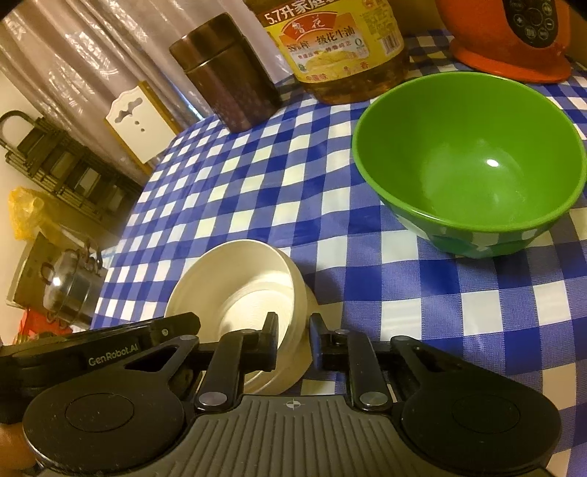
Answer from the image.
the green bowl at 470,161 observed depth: 17.5 cm
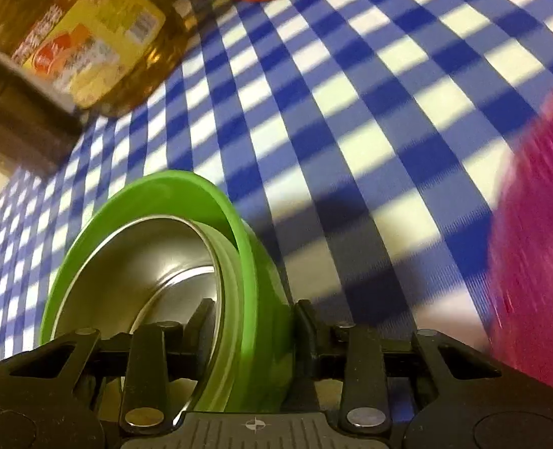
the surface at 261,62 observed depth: 30.2 cm
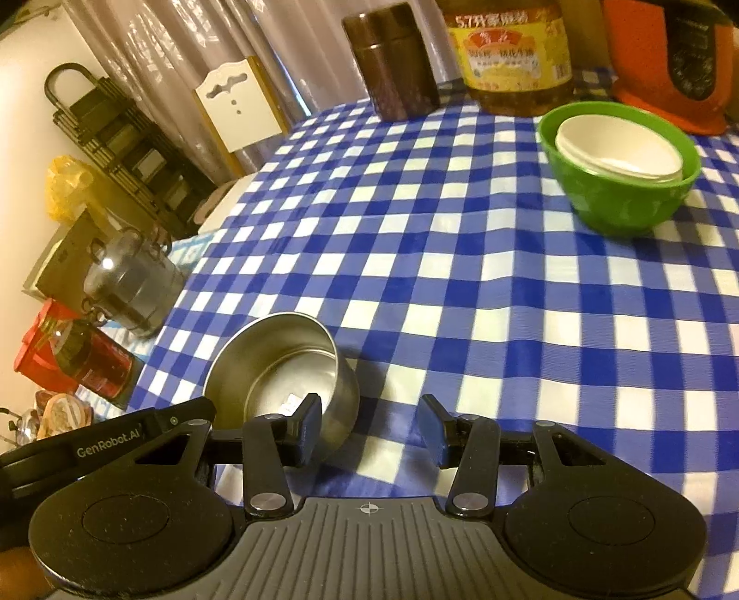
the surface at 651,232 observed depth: 22.0 cm
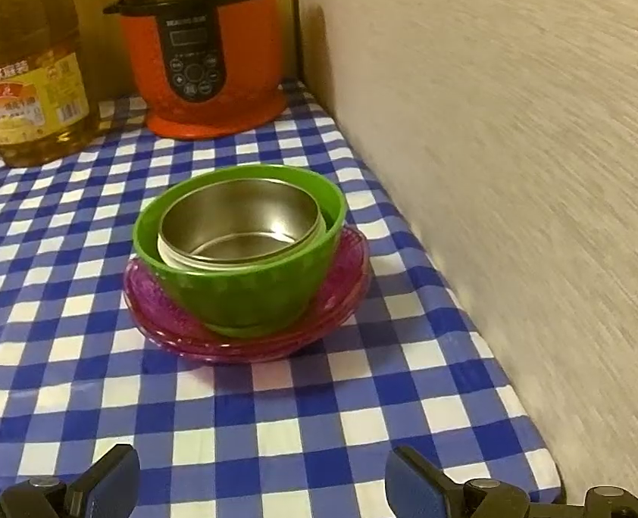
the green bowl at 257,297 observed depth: 35.1 cm
